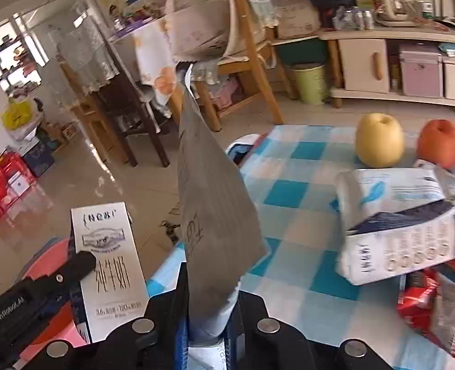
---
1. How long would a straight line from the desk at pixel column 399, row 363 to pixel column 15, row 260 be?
I'd say 6.8 feet.
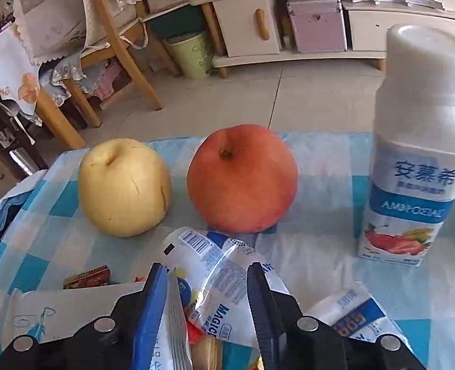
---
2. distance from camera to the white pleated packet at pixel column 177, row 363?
The white pleated packet at pixel column 177, row 363 sits about 0.4 feet away.
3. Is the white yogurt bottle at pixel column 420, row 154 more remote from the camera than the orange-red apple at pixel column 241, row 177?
No.
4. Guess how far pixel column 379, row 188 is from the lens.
Maybe 0.4 feet.
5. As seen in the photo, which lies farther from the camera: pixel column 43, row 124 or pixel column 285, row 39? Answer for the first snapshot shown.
pixel column 43, row 124
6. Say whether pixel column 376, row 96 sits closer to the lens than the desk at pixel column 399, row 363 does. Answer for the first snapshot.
No.
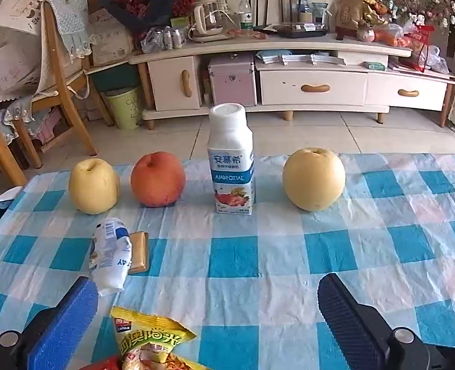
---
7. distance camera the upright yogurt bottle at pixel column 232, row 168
Looks like 1.0 feet.
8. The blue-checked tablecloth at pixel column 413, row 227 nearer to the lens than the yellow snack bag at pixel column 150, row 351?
No.
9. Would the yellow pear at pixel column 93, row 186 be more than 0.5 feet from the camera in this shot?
Yes.
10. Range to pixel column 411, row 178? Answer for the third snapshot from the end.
0.9 feet from the camera.
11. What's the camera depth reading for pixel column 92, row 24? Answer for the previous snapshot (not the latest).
That's 3.2 feet.
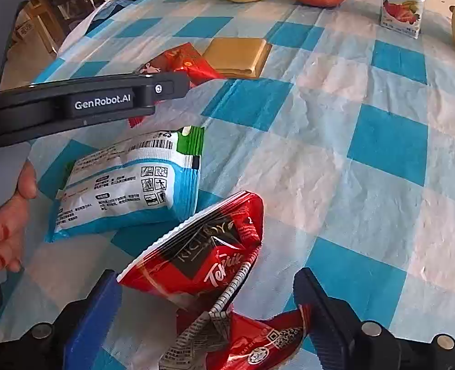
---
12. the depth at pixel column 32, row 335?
Depth: 0.2 feet.
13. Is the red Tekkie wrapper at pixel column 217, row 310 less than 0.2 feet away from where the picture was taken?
No.
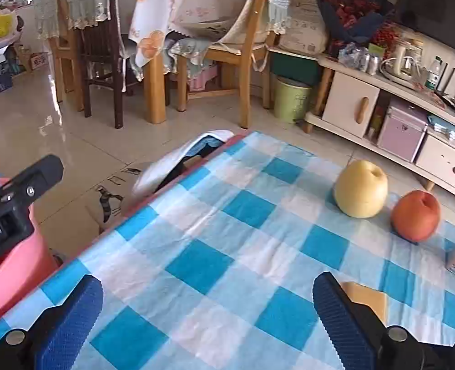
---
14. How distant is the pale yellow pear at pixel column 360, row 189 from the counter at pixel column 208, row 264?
The distance is about 0.7 feet.
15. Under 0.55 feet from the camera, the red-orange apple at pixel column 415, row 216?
No.
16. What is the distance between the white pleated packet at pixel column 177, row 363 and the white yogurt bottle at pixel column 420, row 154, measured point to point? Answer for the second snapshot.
~0.5 feet
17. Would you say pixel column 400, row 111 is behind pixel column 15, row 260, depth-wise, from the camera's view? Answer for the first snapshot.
No.
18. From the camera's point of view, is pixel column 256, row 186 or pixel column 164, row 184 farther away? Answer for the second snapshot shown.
It's pixel column 164, row 184.
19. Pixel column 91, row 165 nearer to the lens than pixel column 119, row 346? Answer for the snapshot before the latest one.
No.
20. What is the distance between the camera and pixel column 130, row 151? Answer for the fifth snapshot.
The camera is 4.2 feet from pixel column 130, row 151.
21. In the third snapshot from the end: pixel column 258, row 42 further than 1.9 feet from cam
Yes.
